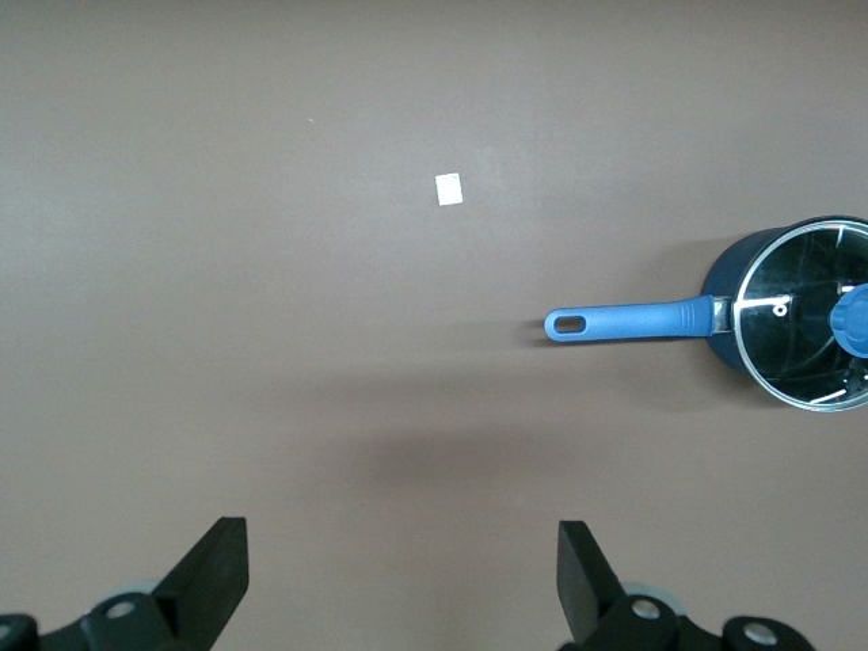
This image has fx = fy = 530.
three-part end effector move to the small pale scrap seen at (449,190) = Right 0.8 inches / up 6.9 inches / forward 15.7 inches
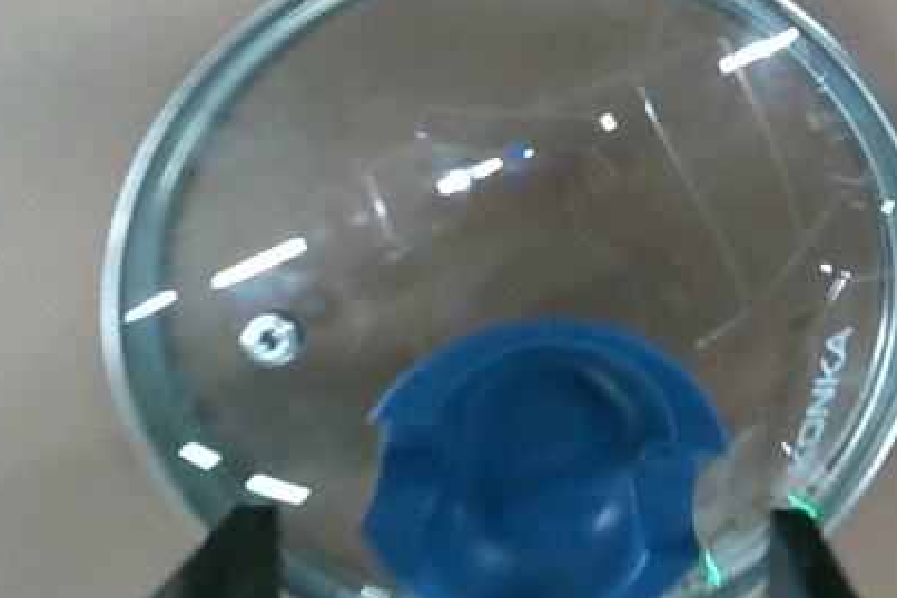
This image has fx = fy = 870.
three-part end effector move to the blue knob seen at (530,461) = Right 0.1 inches / up 1.0 inches / back 1.2 inches
